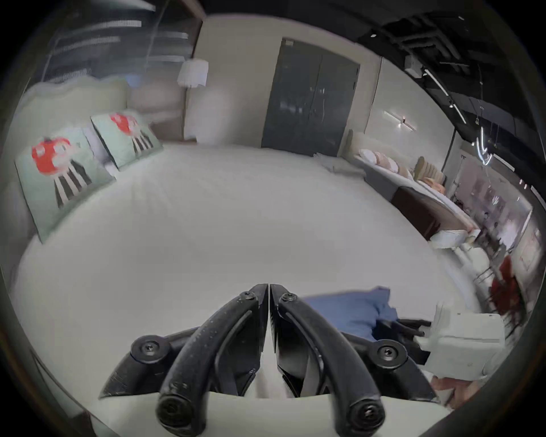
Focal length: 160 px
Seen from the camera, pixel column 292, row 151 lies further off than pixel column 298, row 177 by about 77 inches.
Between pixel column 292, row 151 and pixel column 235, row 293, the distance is 111 inches.
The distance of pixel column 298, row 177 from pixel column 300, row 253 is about 19 inches.
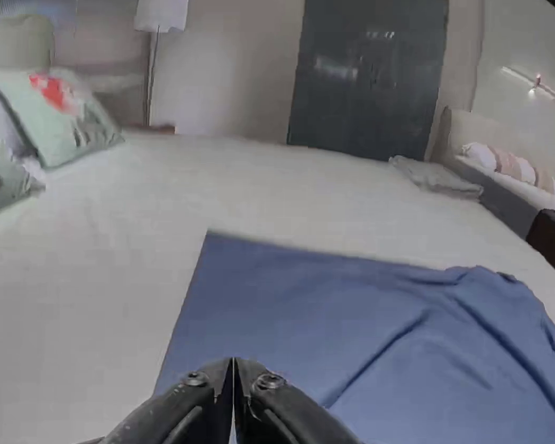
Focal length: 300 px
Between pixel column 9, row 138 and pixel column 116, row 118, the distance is 59 inches.
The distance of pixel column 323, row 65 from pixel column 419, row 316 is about 104 inches.
